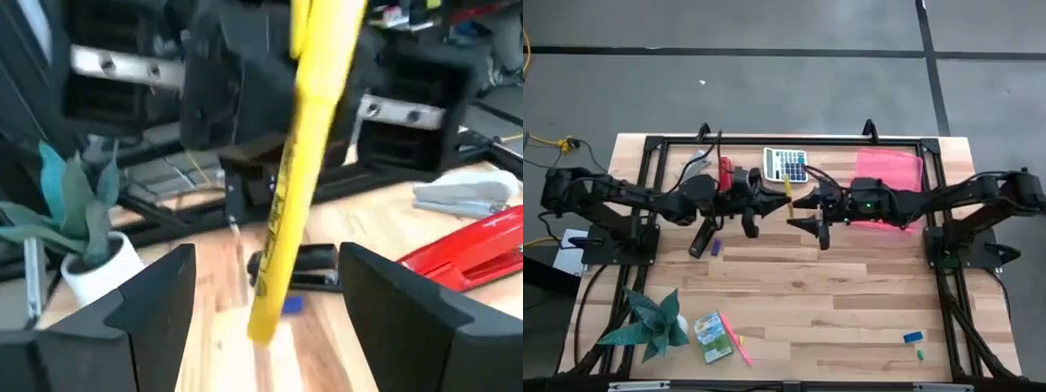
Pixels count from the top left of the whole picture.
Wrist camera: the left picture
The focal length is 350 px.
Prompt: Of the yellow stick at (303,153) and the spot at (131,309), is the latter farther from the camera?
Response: No

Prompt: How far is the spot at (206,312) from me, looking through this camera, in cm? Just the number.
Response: 43.3

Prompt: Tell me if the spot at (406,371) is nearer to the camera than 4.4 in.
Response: Yes

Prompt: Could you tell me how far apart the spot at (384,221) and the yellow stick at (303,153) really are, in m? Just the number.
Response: 0.440

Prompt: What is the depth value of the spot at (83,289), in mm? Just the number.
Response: 442

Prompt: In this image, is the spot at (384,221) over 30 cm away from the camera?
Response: Yes

